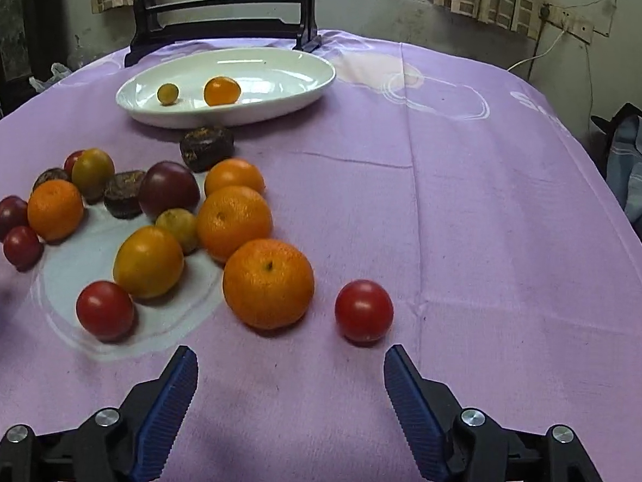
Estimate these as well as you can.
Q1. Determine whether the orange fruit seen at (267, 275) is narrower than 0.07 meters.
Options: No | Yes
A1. Yes

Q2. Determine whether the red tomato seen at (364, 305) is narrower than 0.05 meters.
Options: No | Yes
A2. Yes

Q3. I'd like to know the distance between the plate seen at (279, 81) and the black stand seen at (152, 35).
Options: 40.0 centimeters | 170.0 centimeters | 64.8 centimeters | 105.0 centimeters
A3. 40.0 centimeters

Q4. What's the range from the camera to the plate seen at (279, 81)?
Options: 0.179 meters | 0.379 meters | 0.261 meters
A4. 0.379 meters

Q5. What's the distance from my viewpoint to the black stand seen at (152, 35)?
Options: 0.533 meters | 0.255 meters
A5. 0.533 meters

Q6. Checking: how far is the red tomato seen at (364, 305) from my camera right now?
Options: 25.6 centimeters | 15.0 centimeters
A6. 15.0 centimeters

